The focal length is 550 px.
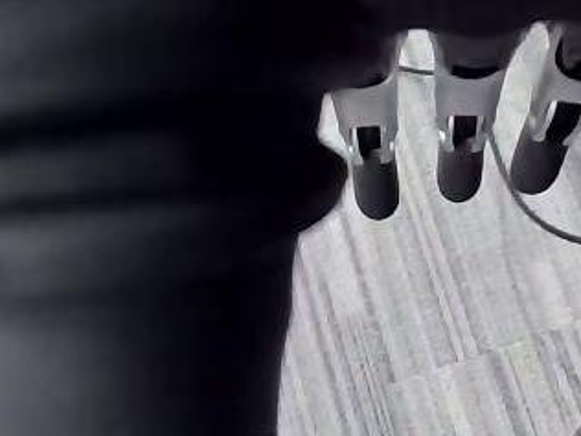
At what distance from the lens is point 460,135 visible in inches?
6.22

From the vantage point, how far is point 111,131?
0.179ft

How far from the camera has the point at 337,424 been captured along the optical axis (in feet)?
1.91

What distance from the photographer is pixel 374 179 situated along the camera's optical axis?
0.17 m

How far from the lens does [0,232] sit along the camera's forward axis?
0.06m

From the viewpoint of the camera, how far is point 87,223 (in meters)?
0.06

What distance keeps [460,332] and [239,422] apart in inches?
20.85

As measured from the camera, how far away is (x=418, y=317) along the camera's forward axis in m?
0.58

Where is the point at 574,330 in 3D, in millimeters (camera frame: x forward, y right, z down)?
(505, 280, 107)

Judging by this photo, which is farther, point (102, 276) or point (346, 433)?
point (346, 433)

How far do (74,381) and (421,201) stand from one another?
57.5cm

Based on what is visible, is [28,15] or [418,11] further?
[418,11]

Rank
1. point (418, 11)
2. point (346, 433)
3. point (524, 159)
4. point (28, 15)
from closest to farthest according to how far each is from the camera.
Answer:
point (28, 15) → point (418, 11) → point (524, 159) → point (346, 433)

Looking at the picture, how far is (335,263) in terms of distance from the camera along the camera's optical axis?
0.63m

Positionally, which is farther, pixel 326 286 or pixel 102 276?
pixel 326 286

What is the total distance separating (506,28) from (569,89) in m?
0.05

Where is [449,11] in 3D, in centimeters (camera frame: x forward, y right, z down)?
(7.6, 2.1, -2.7)

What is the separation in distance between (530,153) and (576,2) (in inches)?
3.11

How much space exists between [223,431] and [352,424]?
0.55m

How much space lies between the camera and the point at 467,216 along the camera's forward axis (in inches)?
22.90

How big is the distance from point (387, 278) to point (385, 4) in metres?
0.55

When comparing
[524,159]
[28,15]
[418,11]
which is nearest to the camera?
[28,15]

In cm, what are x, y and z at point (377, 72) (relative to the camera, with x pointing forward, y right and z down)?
(8.0, 1.2, -2.0)
